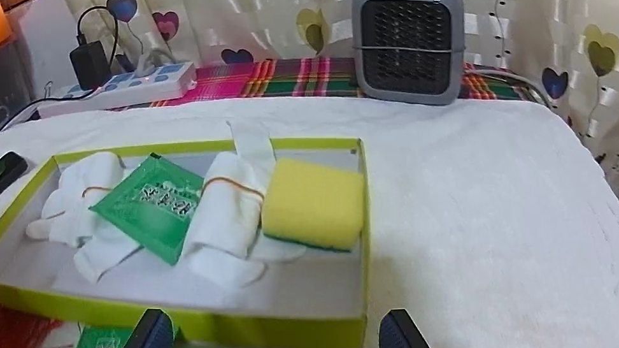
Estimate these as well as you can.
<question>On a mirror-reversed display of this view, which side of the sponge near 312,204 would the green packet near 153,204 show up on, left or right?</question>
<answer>Right.</answer>
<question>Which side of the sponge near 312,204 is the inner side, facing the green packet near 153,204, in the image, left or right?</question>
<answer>Left.</answer>
